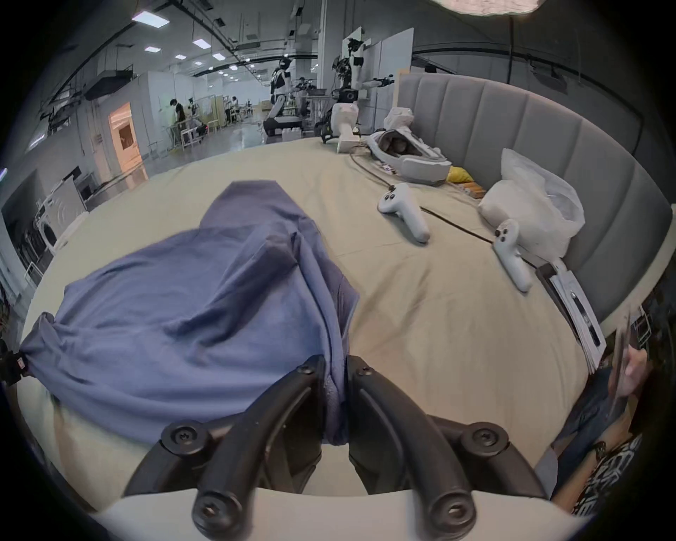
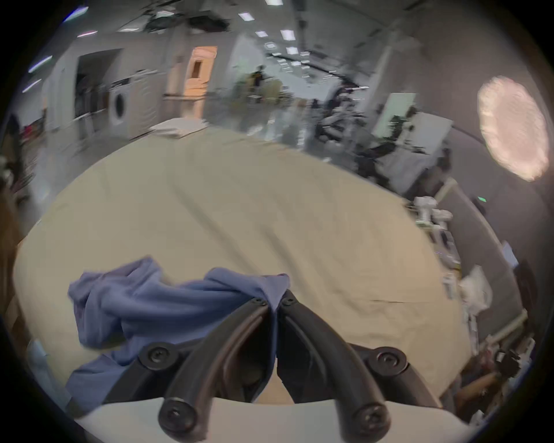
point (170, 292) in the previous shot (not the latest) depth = 181 mm
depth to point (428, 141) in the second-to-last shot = 604 mm
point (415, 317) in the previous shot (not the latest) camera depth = 200 mm
